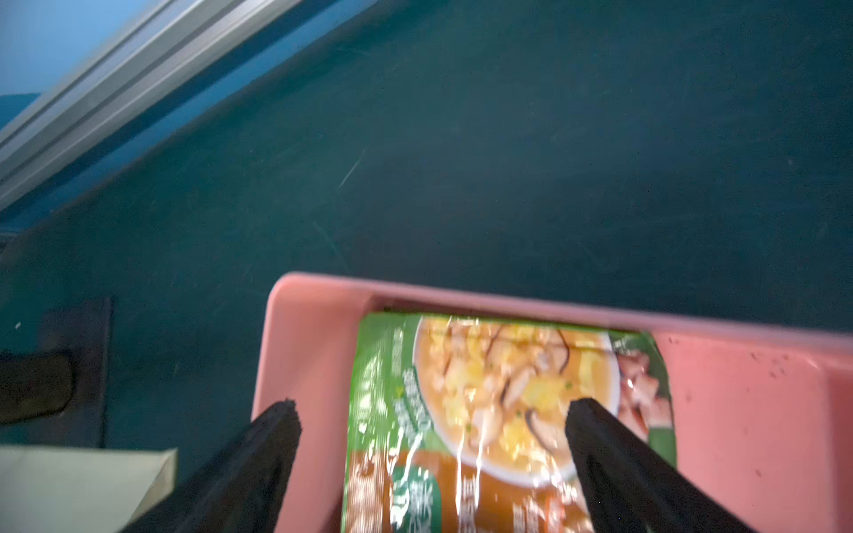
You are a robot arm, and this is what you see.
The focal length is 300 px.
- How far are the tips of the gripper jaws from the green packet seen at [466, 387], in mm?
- 56 mm
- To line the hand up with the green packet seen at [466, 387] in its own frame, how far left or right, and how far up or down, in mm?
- right 15 mm, then down 31 mm
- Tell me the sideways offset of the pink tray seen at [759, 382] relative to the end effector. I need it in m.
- right 0.142 m
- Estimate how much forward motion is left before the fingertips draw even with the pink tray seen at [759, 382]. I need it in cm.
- 3.4 cm
